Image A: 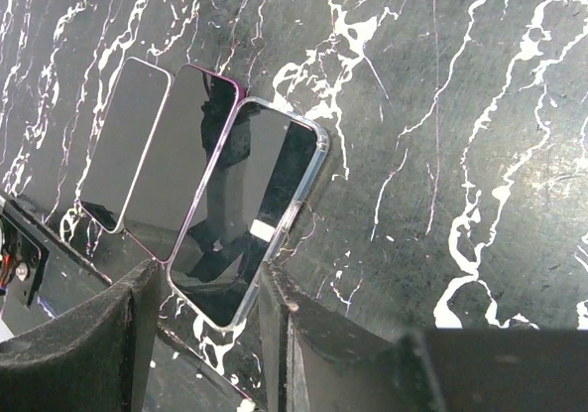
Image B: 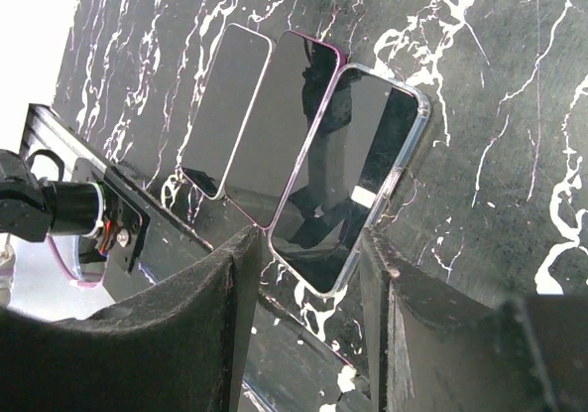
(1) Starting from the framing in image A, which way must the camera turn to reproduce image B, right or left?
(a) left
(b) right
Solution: (a) left
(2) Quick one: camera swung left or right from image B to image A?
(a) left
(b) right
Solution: (b) right
